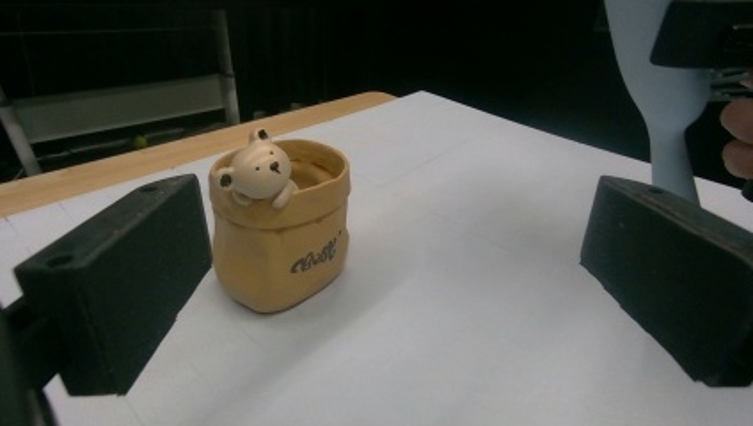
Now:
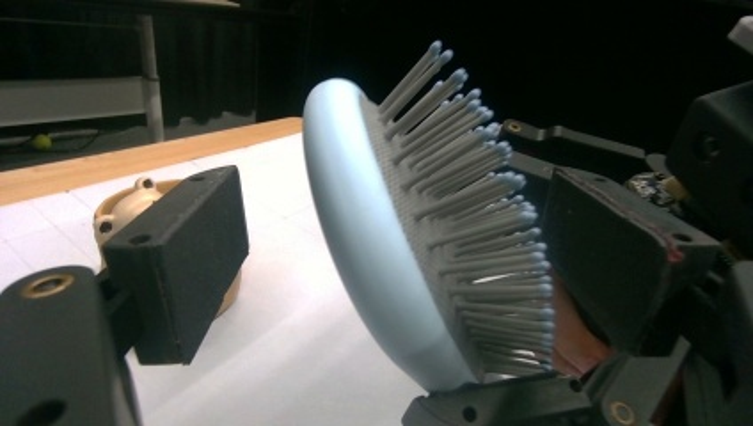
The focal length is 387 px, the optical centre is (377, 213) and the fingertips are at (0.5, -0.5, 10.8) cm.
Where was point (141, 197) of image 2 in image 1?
[257, 149]
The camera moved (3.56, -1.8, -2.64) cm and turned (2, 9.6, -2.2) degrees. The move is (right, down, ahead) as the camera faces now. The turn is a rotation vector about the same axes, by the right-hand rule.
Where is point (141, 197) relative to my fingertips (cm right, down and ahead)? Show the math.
Match in image 1: (257, 149)
Lens distortion: small
Without the rotation = (257, 149) rotated by (-2, -9.6, 2.2) degrees = (185, 153)
Disparity in x = 185 - 141 = 44 px
Pixels from centre = 185 - 377 = -192 px
Depth = (focal length × move right - pixels from centre × move ahead) / disparity = (387 × 3.56 - (-192) × (-2.64)) / 44 = (1377.72 - 506.88) / 44 = 870.84 / 44 = 19.8 cm
Right of the camera = (x - centre x) × depth / focal length = (141 - 377) × 19.8 / 387 = -12.1 cm
Down from the camera = (y - centre y) × depth / focal length = (197 - 213) × 19.8 / 387 = -0.8 cm
Offset = (right, down, depth) - fingertips = (-12.1, -0.8, 19.8) - (0.5, -0.5, 10.8) = (-12.6, -0.3, 9.0) cm
Would the fingertips close on that exact spot? no
